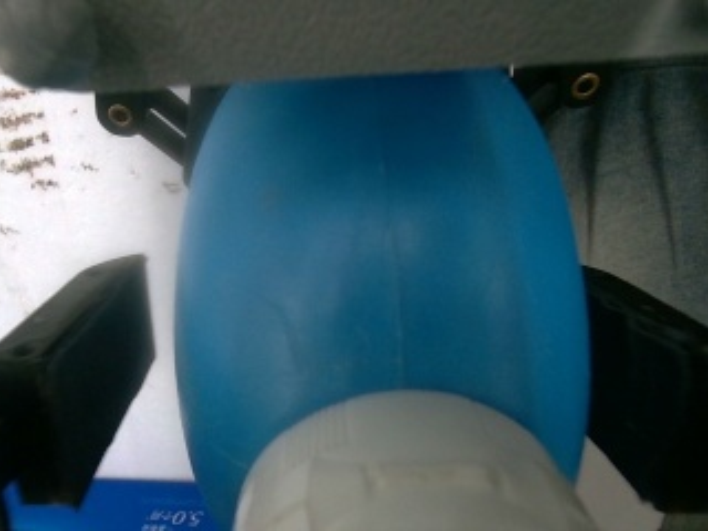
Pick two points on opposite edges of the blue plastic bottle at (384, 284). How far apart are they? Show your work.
Physical size ≈ 5.7 cm
Opposite edges: (177, 314), (576, 257)
Size in pixels = √((576 − 177)² + (314 − 257)²) = 403 px
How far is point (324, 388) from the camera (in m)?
0.063
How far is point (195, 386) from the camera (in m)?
0.069
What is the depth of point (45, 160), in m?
0.244
